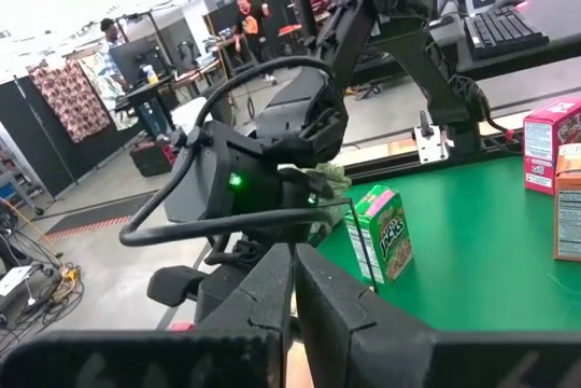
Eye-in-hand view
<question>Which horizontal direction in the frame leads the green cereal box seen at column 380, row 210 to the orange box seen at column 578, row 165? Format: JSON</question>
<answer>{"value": "right"}</answer>
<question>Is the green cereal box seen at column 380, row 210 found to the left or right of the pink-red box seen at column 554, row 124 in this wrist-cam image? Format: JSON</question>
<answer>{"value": "left"}</answer>
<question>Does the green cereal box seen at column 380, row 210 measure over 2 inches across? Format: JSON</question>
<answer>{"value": true}</answer>
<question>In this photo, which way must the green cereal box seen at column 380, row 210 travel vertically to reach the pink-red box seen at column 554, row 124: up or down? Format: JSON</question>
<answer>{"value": "up"}</answer>
